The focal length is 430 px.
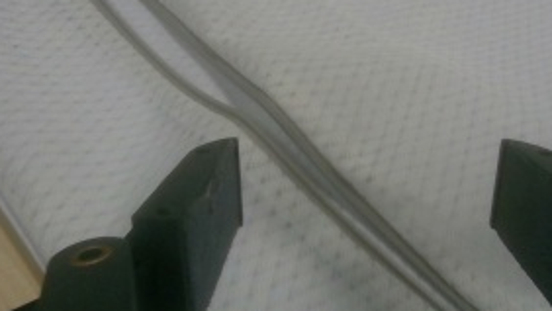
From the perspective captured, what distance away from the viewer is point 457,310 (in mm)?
132

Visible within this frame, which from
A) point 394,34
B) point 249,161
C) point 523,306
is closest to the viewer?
point 523,306

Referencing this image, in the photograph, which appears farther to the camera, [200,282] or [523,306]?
[523,306]

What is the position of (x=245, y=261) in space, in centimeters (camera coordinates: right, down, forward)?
(-0.9, 3.4, 14.3)

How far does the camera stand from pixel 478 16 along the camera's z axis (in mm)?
215

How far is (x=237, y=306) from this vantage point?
135mm

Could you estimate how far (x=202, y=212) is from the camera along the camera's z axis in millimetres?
77

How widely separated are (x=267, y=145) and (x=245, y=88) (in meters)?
0.032

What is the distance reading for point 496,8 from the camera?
219 millimetres

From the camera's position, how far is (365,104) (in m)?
0.181

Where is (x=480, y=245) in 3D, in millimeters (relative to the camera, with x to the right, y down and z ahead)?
(72, 32, 143)

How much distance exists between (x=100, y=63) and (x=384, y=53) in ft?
0.424

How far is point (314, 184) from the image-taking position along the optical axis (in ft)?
0.520

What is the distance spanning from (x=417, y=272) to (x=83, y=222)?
0.372ft

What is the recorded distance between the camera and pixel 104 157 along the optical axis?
16.7cm

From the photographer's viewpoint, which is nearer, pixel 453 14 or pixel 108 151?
pixel 108 151

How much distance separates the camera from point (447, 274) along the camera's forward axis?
0.138 m

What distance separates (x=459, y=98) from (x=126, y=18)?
6.37 inches

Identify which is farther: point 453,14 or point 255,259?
point 453,14

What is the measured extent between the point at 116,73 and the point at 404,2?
0.487 ft

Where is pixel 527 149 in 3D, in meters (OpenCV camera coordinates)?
(0.056, -0.001, 0.088)

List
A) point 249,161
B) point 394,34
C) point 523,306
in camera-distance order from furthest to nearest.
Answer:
point 394,34 → point 249,161 → point 523,306

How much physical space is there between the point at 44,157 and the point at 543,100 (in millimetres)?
208
